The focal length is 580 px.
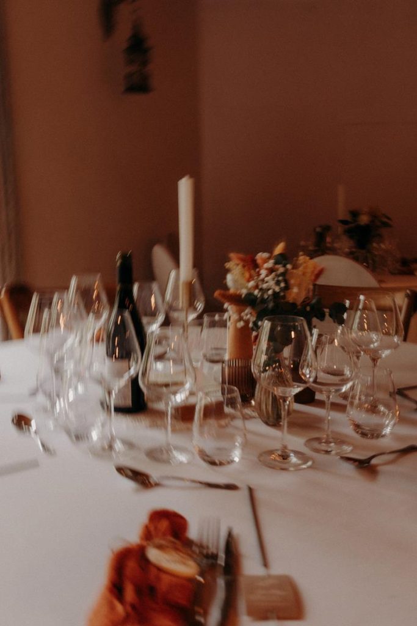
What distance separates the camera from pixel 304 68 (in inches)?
187

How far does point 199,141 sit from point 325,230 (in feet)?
4.47

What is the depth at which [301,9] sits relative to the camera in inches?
183

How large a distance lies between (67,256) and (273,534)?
9.27 feet

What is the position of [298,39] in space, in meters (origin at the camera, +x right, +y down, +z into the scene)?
(0.73, -2.22, 4.69)

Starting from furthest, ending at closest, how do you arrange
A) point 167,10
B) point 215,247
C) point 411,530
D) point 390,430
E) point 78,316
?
point 215,247 > point 167,10 > point 78,316 > point 390,430 > point 411,530

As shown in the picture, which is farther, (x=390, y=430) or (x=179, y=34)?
(x=179, y=34)

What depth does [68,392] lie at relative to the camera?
1.11 meters

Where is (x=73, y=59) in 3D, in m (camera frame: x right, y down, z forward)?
(-0.78, -1.46, 3.33)

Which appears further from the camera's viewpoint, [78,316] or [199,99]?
[199,99]

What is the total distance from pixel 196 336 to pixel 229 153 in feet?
12.1

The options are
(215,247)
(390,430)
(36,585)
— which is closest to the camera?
(36,585)

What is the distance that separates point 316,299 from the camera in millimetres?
1230

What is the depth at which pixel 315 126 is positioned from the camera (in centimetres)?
486

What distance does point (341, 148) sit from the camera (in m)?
4.86

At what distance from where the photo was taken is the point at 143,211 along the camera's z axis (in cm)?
411

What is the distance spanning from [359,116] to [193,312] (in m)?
3.76

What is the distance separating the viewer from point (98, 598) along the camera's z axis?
0.63 meters

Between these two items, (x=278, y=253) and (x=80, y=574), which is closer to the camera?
(x=80, y=574)

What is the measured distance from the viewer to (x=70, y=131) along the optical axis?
3305 millimetres

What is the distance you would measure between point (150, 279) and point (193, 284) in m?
2.69

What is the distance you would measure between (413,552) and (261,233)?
14.5 feet

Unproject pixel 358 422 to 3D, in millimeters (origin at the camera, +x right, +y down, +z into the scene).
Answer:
(289, 212, 1117)
